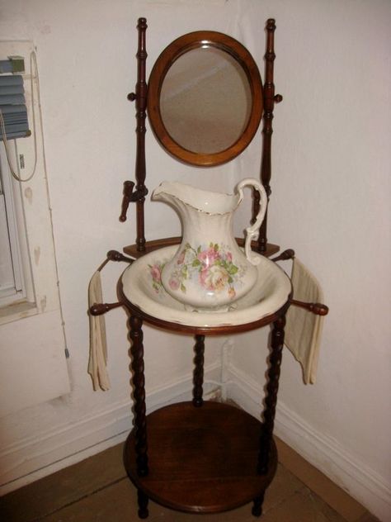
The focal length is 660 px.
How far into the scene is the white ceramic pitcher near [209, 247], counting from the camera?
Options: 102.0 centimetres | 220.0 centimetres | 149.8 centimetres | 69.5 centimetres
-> 149.8 centimetres
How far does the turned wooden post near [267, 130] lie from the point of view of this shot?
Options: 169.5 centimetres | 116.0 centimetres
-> 169.5 centimetres
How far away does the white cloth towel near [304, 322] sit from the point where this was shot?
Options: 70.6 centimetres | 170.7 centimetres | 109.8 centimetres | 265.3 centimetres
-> 170.7 centimetres
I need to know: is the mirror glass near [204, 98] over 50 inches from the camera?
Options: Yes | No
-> Yes
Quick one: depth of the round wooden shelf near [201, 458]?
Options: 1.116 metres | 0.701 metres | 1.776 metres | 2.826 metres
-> 1.776 metres
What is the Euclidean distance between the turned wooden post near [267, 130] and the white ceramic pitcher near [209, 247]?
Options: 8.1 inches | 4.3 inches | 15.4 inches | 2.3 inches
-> 15.4 inches
